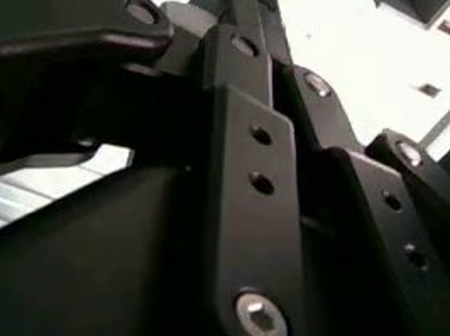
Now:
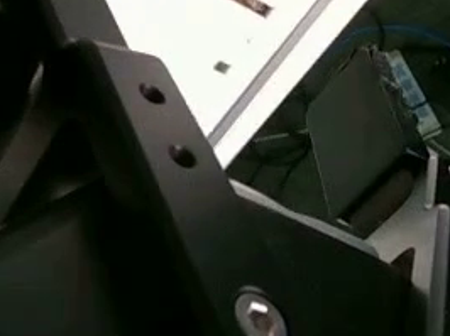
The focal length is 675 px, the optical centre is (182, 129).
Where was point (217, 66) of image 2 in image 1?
[425, 89]
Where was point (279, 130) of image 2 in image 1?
hidden
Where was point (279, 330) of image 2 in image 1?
on the gripper
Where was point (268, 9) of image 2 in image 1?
out of view
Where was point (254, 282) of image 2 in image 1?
on the gripper
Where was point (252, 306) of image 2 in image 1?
on the gripper
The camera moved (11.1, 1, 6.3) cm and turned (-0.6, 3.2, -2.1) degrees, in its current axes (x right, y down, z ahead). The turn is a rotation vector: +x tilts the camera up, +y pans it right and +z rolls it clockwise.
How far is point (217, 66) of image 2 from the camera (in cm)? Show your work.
Same point in image 1: (425, 89)
Lens distortion: small
Corrected for the turn = (425, 89) rotated by (0.6, -3.2, 2.1) degrees = (385, 91)
Shift in x = 385 - 217 = 168 px
Pixels from centre = 385 - 182 = 203 px
Depth = (focal length * move right - pixels from centre * move ahead) / shift = (675 * 11.1 - 203 * 6.3) / 168 = (7492.5 - 1278.9) / 168 = 6213.6 / 168 = 37.0 cm
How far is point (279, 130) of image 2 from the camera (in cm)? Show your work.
Same point in image 1: hidden, so can't triangulate
Estimated depth ~ 143.0 cm
